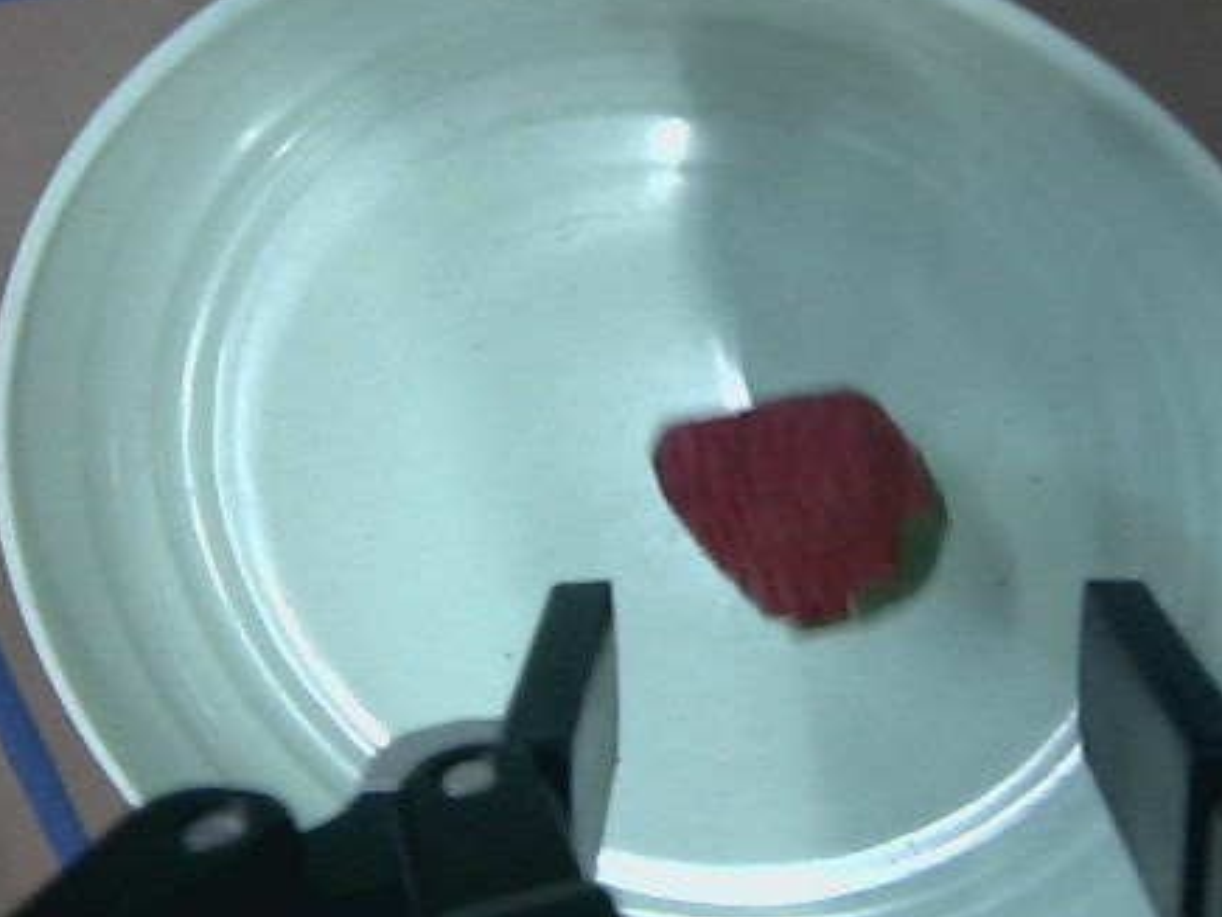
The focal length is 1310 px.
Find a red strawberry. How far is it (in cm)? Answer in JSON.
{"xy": [805, 494], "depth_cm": 18.3}
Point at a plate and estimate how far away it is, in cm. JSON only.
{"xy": [519, 183], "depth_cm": 18.2}
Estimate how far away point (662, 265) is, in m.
0.185
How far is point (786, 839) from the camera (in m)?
0.224
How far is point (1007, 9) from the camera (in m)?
0.148
